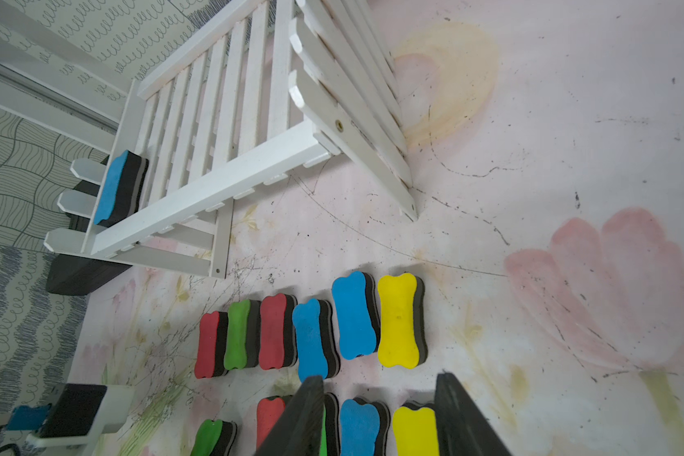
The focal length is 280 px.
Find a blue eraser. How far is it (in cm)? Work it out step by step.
Position in the image: (351, 289)
Edges: (336, 317), (376, 312)
Size in the image = sqrt((376 - 336)**2 + (317 - 312)**2) = 40 px
Actual size ~ 3.9 cm
Distance from the camera = focal length * actual size / size in the image = 280 * 3.9 / 40 = 27.3 cm
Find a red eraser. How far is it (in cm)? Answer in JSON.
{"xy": [209, 366], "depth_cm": 32.6}
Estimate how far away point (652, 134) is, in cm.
20.0
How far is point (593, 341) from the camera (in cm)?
18.5
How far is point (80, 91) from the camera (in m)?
0.287
